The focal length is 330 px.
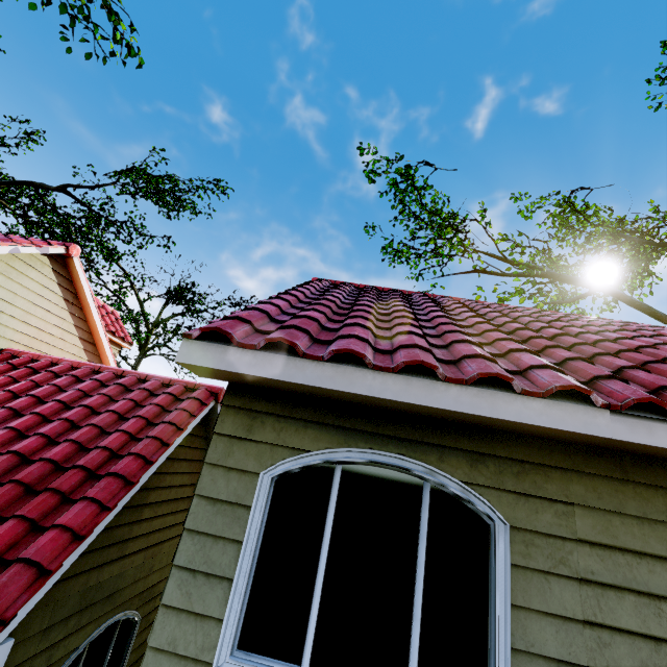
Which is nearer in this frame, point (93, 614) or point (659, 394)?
point (659, 394)

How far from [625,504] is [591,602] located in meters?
0.76

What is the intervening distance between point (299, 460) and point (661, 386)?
3044 mm

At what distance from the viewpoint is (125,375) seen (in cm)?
733

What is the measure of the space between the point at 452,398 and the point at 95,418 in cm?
633

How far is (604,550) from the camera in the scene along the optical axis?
2.50m

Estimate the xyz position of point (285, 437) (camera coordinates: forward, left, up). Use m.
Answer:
(2.90, 0.42, -0.90)

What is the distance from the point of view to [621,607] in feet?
7.77

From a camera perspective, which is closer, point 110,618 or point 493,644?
point 493,644

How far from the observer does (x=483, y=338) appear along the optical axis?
3.96m

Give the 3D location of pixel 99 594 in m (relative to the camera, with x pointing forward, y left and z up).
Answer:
(4.88, 3.43, -3.82)

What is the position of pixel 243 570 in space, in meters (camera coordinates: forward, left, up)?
(2.54, 0.69, -1.81)

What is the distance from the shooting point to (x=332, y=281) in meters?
7.92

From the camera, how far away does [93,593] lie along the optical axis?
476 centimetres

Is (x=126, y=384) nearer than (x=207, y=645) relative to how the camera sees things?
No

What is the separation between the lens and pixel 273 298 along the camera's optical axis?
14.4 feet

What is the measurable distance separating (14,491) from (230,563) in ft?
12.9

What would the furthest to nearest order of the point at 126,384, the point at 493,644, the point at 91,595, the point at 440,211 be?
the point at 440,211 → the point at 126,384 → the point at 91,595 → the point at 493,644

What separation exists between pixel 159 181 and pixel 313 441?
15178 mm

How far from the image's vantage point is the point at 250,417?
2980 mm

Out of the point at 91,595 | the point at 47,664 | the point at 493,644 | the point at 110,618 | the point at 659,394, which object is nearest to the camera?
the point at 493,644

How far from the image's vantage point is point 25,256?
790 centimetres

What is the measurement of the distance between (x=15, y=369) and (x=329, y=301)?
7.35 meters
